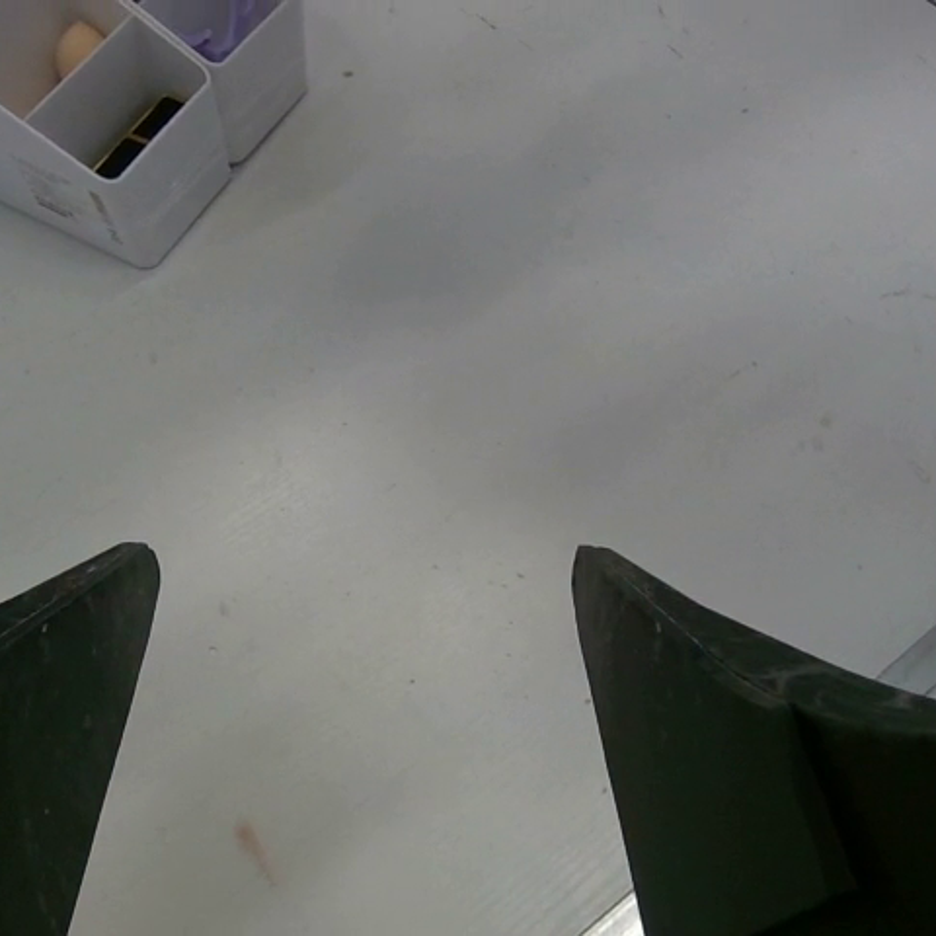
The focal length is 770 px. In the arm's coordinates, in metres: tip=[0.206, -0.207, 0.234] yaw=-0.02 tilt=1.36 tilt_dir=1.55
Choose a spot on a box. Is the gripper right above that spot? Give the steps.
Box: at (34, 186)
Spot straight below the gripper: (369, 735)
Gap right in the image ≈ -0.192 m
Gap up in the image ≈ 0.283 m
Image right, in the arm's axes = (cos(yaw), sin(yaw)) = (cos(-0.02), sin(-0.02)) = (1.000, -0.020)
Image up, in the arm's axes = (-sin(yaw), cos(yaw)) = (0.020, 1.000)
Move = gap right × image right + gap up × image up = -0.192 × (1.000, -0.020) + 0.283 × (0.020, 1.000) = (-0.186, 0.287) m
Goal = tip + move = (0.206, -0.207) + (-0.186, 0.287) = (0.020, 0.080) m
Distance to move = √((-0.186)² + 0.287²) = 0.342 m
Lined up (within 0.02 m)? 0.342 ≥ 0.02, so no
